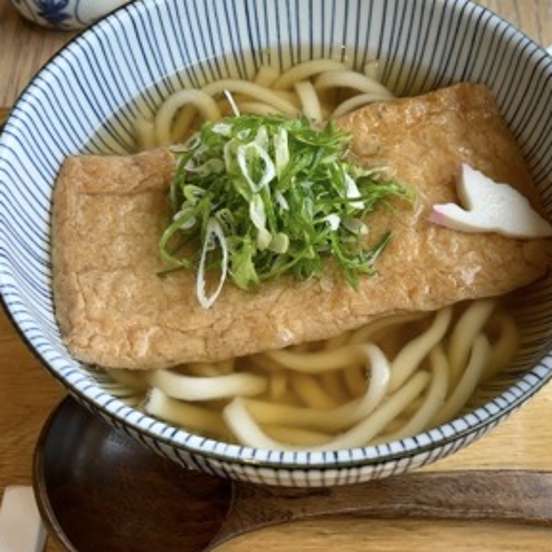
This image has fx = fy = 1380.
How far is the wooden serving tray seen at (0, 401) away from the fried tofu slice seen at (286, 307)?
~3.6 inches
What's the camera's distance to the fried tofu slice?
~16.4 inches
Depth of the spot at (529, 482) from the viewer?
~15.6 inches
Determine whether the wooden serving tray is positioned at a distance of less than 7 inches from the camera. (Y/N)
N
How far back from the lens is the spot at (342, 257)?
~16.5 inches
